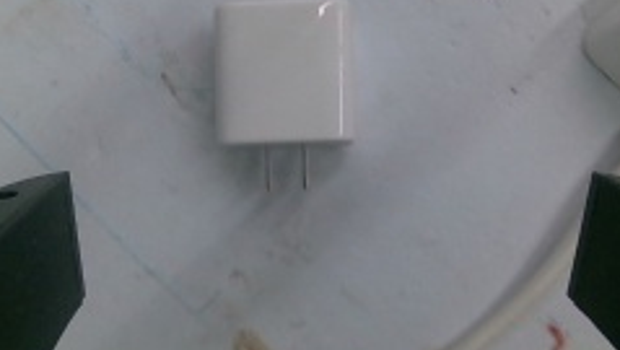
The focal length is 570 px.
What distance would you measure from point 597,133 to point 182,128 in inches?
6.08

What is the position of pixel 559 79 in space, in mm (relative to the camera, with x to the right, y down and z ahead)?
(92, -35, 215)

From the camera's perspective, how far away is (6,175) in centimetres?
21.3

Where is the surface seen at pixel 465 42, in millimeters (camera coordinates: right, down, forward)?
(58, -49, 215)

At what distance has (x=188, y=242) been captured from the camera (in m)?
0.21

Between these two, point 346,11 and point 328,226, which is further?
point 328,226

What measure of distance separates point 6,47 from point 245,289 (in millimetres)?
133

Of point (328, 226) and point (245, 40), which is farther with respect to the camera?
point (328, 226)

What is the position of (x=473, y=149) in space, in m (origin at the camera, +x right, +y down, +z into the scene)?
(0.060, -0.009, 0.213)

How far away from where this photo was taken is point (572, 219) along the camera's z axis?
0.696ft

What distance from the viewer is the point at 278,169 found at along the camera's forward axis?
0.698ft

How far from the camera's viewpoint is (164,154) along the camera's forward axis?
21.3 centimetres

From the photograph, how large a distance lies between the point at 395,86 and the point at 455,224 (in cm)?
5.6

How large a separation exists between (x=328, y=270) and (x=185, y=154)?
7.0 cm

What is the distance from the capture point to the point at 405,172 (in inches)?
8.38

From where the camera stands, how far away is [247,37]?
0.614 ft

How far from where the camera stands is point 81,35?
21.5 centimetres

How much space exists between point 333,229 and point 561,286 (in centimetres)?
8.6

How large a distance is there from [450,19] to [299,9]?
2.48 inches

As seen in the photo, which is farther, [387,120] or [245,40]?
[387,120]

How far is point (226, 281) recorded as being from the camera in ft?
0.69
